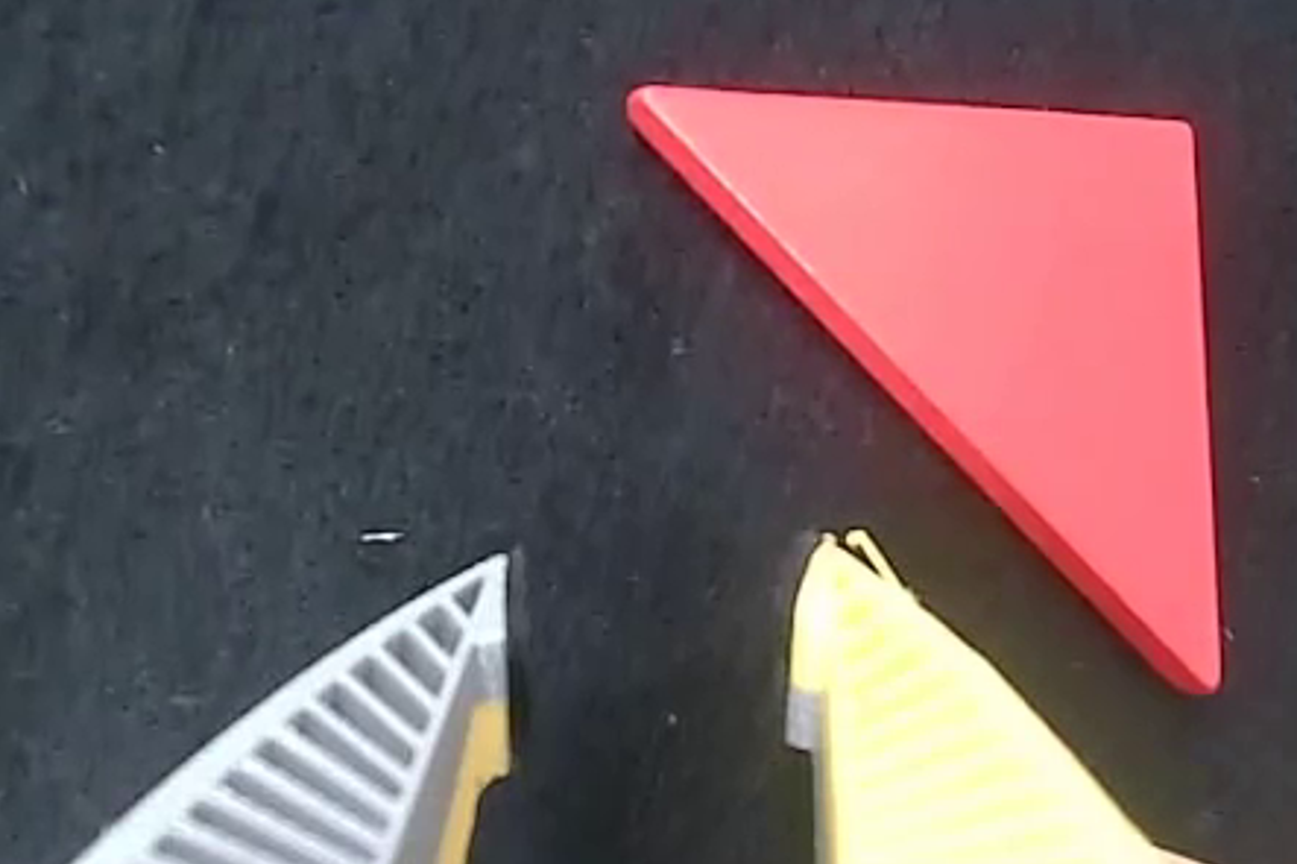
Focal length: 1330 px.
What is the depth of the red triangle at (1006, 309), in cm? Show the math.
Physical size ≈ 5.1 cm
Opposite edges: (905, 408), (1193, 129)
Size in pixels = √((1193 - 905)² + (408 - 129)²) = 401 px
Depth = focal length × physical size / size in pixels = 1330 × 5.1 / 401 = 16.9 cm
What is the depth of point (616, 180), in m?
0.16
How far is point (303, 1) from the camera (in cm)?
15.8
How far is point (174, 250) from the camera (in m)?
0.15
